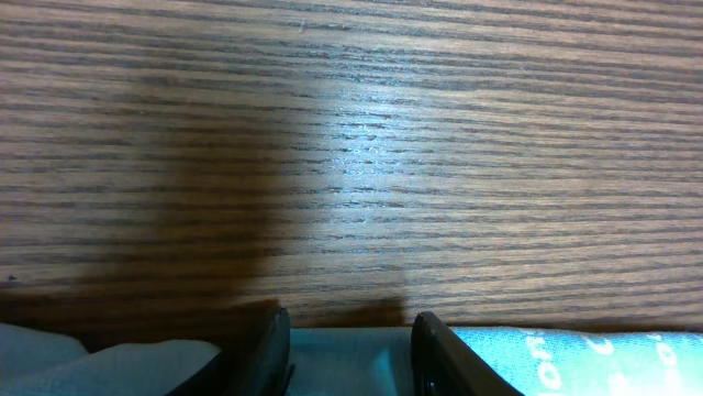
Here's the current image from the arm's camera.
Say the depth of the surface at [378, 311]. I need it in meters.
I'd estimate 0.105 m.

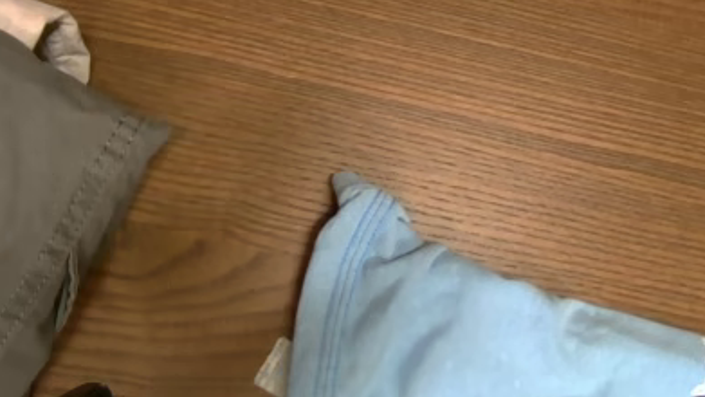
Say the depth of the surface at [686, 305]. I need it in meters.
I'd estimate 0.312 m.

